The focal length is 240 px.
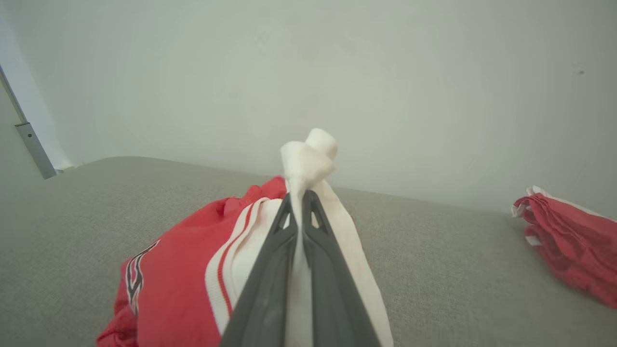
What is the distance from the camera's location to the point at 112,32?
597 mm

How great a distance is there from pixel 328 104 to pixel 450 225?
335 millimetres

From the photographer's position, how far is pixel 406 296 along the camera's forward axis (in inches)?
8.62

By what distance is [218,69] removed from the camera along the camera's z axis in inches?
21.53

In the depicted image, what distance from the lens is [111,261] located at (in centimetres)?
25.3

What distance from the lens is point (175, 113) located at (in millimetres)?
639

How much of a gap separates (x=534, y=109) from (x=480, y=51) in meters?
0.140

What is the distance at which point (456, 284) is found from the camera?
231mm

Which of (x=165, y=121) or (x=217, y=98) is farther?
(x=165, y=121)

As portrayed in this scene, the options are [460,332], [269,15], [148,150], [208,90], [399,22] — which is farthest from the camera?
[148,150]

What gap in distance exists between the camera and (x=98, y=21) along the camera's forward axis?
594mm

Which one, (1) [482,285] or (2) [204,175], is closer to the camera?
(1) [482,285]

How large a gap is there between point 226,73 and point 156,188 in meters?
0.317

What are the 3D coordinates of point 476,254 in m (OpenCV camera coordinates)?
(0.192, 0.074, 0.267)

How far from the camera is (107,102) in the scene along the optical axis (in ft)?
2.307

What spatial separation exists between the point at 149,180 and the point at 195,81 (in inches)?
11.87

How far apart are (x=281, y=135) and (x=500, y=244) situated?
1.526ft

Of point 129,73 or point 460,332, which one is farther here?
point 129,73

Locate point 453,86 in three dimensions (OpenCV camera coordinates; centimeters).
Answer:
(26.1, -18.9, 42.0)

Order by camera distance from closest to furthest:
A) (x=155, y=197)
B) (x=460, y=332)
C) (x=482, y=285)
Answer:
1. (x=460, y=332)
2. (x=482, y=285)
3. (x=155, y=197)

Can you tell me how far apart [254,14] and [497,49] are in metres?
0.455

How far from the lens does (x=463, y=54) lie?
1.297ft

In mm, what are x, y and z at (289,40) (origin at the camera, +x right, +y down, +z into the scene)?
(-42, -307, 473)
